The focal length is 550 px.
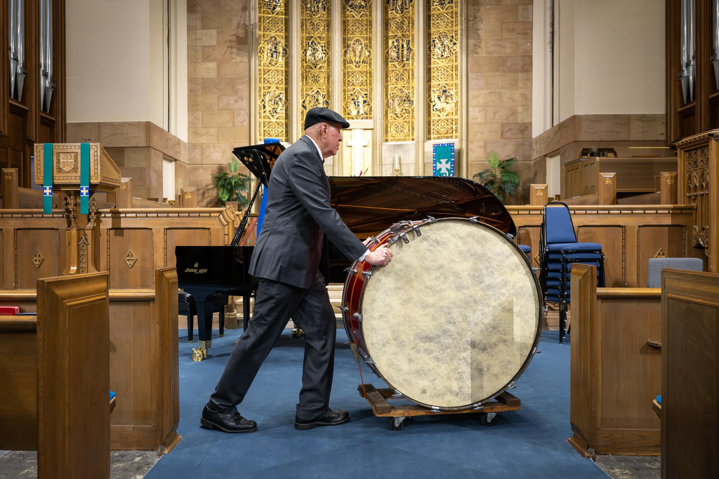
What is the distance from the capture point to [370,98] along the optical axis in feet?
44.7

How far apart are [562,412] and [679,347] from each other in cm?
153

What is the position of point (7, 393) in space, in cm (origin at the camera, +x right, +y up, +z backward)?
(-125, -54, -196)

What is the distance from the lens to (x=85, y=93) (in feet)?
34.7

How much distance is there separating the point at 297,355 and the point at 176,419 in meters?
2.16

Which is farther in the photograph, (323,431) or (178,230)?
(178,230)

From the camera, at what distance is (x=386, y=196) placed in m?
3.89

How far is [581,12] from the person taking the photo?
10.3m

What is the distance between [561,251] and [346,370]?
7.97 feet

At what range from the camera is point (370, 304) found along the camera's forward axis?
8.65 ft

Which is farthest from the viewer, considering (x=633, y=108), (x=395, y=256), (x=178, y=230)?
(x=633, y=108)

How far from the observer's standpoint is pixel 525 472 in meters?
2.23

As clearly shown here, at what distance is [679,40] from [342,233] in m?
9.64

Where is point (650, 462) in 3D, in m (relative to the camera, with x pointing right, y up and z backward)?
(1.23, -0.94, -2.35)

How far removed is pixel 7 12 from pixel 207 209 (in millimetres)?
5573

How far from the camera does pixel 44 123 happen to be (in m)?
10.0

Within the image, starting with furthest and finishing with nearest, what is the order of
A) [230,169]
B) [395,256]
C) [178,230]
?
[230,169], [178,230], [395,256]

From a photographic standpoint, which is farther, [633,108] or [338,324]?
[633,108]

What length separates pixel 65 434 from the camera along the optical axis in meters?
1.56

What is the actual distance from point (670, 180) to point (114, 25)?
984cm

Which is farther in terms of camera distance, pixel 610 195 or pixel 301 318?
pixel 610 195

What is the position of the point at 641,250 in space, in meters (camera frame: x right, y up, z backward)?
(3.06, -0.12, -6.01)

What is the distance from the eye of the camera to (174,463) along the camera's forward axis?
233 cm
